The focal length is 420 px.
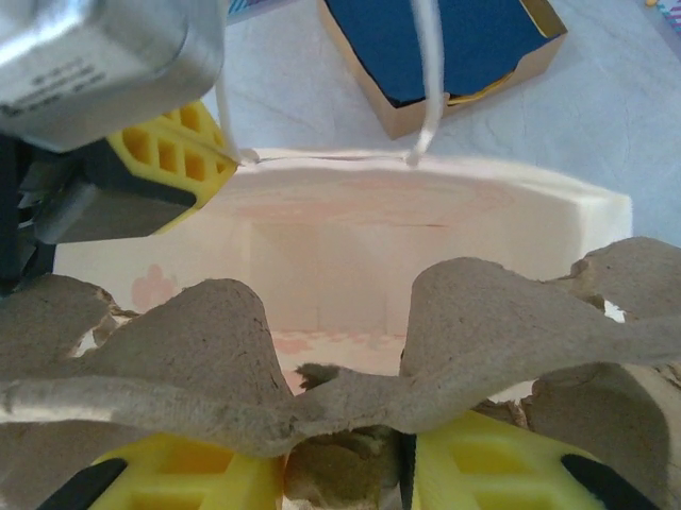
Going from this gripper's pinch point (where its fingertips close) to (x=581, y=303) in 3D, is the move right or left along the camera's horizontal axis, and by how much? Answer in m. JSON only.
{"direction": "right", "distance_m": 0.045}

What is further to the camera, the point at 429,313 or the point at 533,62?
the point at 533,62

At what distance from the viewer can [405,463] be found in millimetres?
79

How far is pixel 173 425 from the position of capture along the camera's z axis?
63 millimetres

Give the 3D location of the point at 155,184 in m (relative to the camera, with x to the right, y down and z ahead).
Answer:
(-0.053, -0.021, 0.124)

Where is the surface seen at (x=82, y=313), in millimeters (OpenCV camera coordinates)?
(-55, 12, 89)

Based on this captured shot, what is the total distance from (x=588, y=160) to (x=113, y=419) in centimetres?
51.7

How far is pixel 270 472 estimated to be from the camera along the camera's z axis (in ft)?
0.219

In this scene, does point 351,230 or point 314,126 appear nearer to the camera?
point 351,230

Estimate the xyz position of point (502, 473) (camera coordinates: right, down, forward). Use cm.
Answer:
(2.4, 3.1, 5.9)

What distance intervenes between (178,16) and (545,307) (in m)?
0.078

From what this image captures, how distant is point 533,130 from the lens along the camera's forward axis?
18.49 inches

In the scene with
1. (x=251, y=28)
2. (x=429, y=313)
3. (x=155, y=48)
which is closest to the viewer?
(x=155, y=48)

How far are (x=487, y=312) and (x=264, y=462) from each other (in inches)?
1.84

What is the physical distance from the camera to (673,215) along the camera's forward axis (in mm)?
432

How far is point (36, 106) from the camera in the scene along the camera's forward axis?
65 mm

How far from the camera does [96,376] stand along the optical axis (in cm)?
6.7

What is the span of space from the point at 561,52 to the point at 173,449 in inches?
23.15

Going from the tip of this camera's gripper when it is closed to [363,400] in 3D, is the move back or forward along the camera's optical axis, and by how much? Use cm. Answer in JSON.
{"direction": "back", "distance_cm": 2.4}

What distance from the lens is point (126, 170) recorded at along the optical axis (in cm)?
11.4

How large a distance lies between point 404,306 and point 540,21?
34.4 centimetres

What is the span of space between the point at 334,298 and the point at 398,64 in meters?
0.260

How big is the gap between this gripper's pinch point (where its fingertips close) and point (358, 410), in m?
0.028

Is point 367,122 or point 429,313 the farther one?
point 367,122

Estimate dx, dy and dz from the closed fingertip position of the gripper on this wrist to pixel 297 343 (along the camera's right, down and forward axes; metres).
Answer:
(-0.039, 0.051, 0.319)

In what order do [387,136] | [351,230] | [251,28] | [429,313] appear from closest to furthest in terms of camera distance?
[429,313] < [351,230] < [387,136] < [251,28]

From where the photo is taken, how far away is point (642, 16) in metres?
0.501
